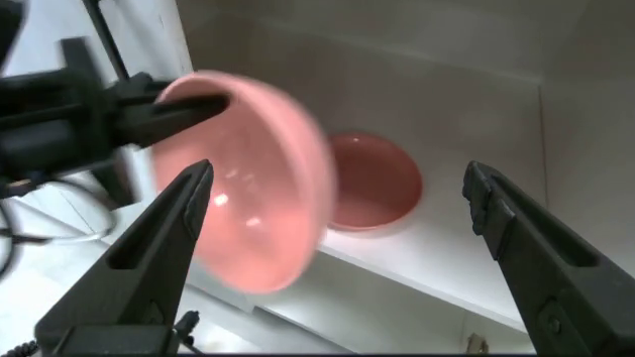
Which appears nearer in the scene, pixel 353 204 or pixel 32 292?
pixel 353 204

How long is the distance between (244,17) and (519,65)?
0.556 m

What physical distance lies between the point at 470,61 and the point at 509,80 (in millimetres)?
75

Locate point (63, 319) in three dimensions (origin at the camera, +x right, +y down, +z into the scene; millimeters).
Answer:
(-48, 27, 62)

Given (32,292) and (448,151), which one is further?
(32,292)

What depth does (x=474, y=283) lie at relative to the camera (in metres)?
0.339

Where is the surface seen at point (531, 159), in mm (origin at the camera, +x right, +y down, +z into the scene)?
(298, -26, 454)

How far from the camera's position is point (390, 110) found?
0.522m

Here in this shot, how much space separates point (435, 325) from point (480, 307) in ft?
0.908

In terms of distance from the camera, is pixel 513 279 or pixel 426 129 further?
pixel 426 129

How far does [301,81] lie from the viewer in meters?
0.569

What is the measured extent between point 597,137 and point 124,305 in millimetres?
452

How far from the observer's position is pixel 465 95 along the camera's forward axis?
1.796ft

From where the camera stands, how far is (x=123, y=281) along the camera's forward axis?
70 mm

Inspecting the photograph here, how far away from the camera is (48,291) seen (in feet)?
2.394

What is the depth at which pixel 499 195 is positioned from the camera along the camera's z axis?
100mm

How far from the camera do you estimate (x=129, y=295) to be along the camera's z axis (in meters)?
0.067

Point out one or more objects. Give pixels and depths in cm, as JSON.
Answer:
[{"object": "cupboard shelf", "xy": [450, 269], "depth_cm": 34.9}]
